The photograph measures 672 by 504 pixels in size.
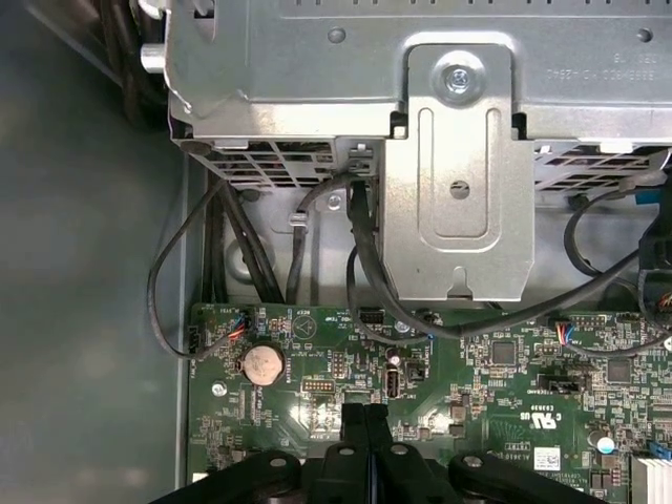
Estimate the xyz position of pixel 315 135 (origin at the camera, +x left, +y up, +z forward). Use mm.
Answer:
(6, 41, 140)

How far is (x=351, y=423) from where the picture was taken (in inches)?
5.22

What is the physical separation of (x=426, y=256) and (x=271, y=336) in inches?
4.42

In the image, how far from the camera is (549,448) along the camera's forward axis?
0.209m

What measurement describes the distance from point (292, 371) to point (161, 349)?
2.57 inches

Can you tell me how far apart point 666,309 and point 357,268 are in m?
0.155

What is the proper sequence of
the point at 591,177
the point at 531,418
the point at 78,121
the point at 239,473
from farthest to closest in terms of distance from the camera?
1. the point at 531,418
2. the point at 591,177
3. the point at 78,121
4. the point at 239,473

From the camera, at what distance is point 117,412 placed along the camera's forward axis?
0.155 meters

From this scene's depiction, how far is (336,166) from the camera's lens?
6.94 inches

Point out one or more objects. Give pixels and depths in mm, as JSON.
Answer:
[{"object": "round coin battery", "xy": [264, 363], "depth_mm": 210}, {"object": "green board", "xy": [232, 421], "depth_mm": 216}, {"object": "grey metal drive cage", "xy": [452, 189], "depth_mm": 136}]

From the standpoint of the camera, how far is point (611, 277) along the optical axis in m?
0.192

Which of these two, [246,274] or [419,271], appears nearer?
[419,271]

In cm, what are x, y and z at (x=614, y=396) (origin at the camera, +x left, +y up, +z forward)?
(-14.3, -7.1, 20.9)

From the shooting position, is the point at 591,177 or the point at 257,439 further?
the point at 257,439

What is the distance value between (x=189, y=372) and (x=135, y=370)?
5.3 centimetres

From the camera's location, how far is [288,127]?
0.139 meters

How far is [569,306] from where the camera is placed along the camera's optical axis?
199 mm

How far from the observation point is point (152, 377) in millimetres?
184
